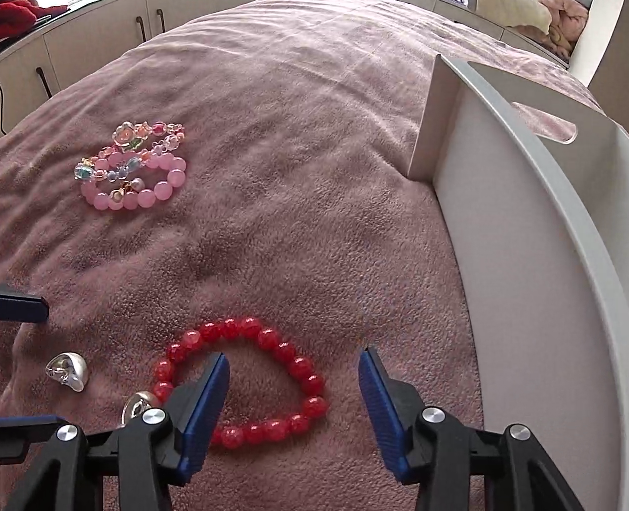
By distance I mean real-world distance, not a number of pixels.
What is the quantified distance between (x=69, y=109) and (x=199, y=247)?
0.247 meters

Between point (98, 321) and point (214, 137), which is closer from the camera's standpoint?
point (98, 321)

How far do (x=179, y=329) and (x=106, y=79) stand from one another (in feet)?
1.027

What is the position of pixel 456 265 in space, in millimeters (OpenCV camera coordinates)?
(83, 5, 167)

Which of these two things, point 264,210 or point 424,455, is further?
point 264,210

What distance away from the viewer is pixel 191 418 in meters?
0.074

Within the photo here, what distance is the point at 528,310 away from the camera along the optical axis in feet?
0.312

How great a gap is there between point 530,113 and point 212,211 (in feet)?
1.296

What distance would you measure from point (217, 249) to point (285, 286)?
4.1 centimetres

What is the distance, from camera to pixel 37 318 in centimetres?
11.0

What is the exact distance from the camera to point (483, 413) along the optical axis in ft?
0.392

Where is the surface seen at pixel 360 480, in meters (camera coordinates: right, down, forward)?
(0.020, 0.092, 0.100)

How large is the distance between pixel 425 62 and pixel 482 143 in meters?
0.275

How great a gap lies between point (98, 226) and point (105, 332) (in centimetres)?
7.3

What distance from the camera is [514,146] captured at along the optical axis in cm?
9.7

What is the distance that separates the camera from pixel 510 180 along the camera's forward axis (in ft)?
0.346

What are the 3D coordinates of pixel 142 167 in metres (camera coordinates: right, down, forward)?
(-0.116, -0.063, 0.180)

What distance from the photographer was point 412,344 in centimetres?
13.6

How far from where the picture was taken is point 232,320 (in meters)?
0.133

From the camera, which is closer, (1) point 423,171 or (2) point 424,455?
(2) point 424,455

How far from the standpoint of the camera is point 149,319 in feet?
0.427

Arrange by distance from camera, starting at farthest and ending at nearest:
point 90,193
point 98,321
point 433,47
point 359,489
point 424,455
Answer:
point 433,47, point 90,193, point 98,321, point 359,489, point 424,455

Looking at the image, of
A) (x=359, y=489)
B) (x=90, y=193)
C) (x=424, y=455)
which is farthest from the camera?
(x=90, y=193)
